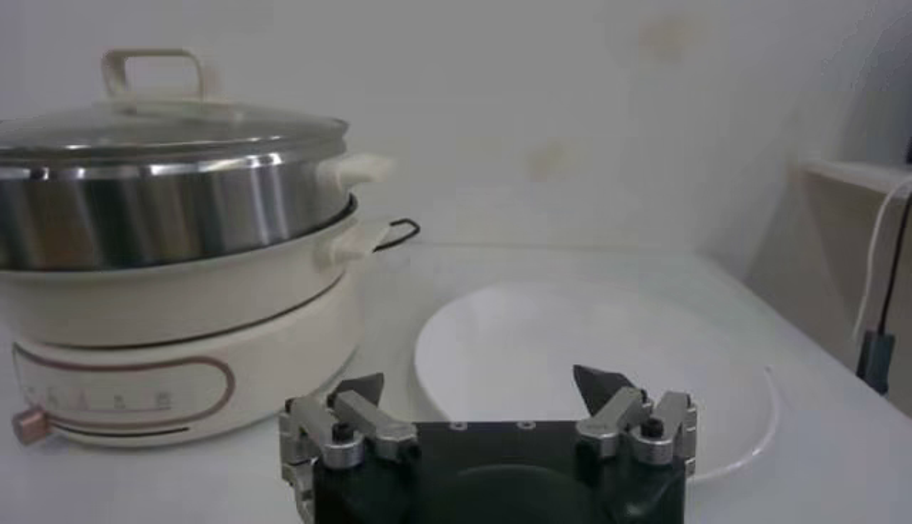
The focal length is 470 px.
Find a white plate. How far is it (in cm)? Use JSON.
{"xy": [505, 341], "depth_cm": 49.1}
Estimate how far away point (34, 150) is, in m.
0.263
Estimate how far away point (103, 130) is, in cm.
30.5
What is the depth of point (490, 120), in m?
0.716
